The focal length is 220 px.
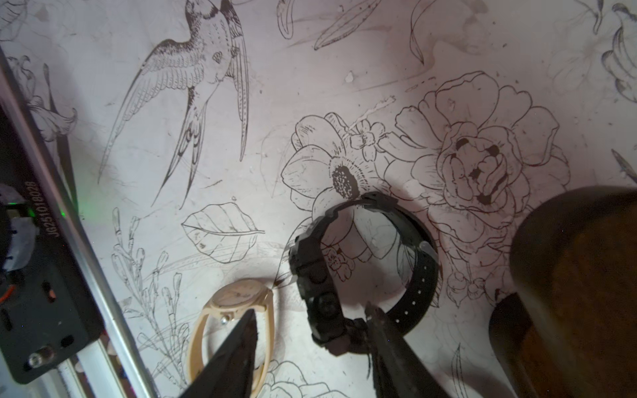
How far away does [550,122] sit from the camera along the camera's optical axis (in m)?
0.136

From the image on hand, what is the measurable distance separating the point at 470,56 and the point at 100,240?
11.20 inches

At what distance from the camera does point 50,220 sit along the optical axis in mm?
167

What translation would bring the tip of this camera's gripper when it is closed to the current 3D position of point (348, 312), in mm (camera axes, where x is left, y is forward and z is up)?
(-23, 51, -21)

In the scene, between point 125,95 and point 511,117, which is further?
point 125,95

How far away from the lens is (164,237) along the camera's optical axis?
0.531ft

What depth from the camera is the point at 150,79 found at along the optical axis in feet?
0.542

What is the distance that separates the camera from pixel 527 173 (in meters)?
0.137

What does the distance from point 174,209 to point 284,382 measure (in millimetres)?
135

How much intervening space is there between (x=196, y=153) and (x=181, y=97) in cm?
4.0

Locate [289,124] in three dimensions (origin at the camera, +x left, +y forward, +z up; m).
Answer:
(0.016, 0.153, 0.045)

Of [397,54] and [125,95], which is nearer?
[397,54]

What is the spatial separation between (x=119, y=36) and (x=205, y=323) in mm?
208

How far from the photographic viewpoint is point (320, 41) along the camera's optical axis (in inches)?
5.99

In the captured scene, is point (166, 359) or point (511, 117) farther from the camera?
point (166, 359)

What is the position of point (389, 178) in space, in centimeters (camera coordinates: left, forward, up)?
(-5.0, 14.6, 1.0)

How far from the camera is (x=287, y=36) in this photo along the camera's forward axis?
0.155 m

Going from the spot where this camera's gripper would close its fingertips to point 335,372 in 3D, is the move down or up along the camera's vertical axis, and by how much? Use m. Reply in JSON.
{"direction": "down", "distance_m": 0.058}

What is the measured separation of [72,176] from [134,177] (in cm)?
5.3

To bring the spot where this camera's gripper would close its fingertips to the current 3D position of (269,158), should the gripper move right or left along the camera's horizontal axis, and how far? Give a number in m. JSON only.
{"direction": "left", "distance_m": 0.030}

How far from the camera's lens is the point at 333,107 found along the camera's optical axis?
0.150 m

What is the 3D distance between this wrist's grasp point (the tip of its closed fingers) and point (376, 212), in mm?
76

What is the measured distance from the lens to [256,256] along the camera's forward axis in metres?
0.154

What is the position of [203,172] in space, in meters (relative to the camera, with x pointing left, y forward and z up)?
(0.078, 0.159, 0.015)

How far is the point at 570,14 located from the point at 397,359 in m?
0.210
